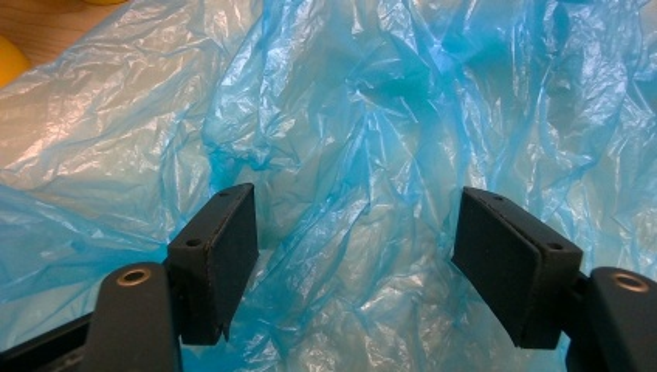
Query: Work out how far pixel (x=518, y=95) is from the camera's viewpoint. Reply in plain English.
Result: About 13.6 cm.
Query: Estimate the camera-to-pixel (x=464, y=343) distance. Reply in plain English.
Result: Depth: 9.9 cm.
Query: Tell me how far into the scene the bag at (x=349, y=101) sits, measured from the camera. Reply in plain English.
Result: Looks like 12.9 cm.
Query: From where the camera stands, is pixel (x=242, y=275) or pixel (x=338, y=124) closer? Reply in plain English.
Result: Should be pixel (x=242, y=275).
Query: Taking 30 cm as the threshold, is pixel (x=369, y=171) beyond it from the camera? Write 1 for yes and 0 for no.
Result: 0
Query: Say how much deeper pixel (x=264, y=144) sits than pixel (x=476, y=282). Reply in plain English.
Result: 3.2 cm, approximately.
